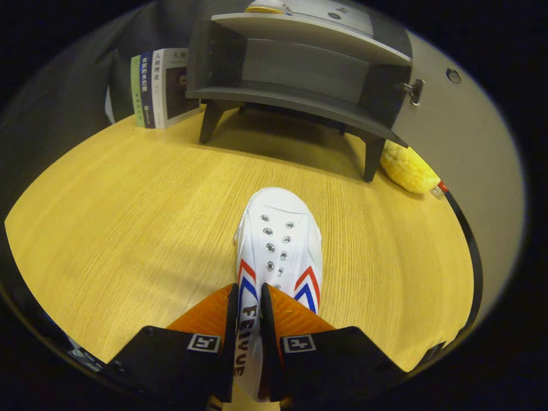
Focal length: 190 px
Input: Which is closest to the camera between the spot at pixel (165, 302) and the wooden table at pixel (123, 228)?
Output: spot at pixel (165, 302)
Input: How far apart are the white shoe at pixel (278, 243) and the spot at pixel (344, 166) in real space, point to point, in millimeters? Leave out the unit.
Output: 263
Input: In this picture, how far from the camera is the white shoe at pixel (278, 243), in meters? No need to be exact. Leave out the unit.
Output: 0.16
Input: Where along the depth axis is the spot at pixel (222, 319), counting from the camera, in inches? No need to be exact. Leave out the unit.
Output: 3
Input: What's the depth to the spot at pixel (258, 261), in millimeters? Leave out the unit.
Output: 146
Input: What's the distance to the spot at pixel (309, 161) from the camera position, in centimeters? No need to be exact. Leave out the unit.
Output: 34
